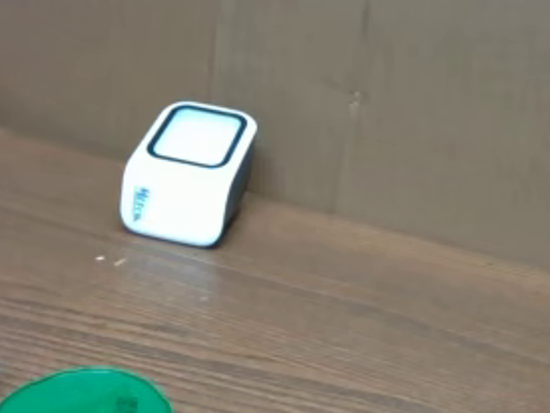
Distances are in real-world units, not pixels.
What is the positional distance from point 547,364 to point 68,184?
1.517 ft

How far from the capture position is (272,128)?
2.173 ft

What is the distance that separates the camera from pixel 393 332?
46.8cm

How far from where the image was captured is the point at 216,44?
0.657 metres

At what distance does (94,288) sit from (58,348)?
0.243 feet

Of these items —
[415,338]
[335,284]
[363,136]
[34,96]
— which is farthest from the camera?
[34,96]

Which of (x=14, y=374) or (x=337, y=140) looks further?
(x=337, y=140)

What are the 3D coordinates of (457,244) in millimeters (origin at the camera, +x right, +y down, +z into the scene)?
(182, 38, 626)

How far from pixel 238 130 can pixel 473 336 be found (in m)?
0.273

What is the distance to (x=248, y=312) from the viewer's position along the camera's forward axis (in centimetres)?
47.4

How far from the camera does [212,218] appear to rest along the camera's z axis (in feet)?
1.794

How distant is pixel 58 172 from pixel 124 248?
6.84 inches

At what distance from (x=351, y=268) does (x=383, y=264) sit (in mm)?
32

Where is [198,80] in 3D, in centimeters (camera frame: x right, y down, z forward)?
(-7.5, -12.7, 67.6)

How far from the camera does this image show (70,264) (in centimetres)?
50.6

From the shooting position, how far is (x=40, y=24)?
728 millimetres

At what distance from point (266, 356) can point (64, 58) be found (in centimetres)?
45.2

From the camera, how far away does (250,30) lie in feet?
2.098

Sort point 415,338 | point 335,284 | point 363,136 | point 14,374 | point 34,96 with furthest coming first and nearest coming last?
1. point 34,96
2. point 363,136
3. point 335,284
4. point 415,338
5. point 14,374

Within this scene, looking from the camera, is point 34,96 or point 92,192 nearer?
point 92,192

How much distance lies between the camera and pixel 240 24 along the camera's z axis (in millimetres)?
641

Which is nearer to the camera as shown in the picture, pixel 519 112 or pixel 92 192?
pixel 519 112

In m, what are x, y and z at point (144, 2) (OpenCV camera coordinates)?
(-0.127, -0.202, 0.672)
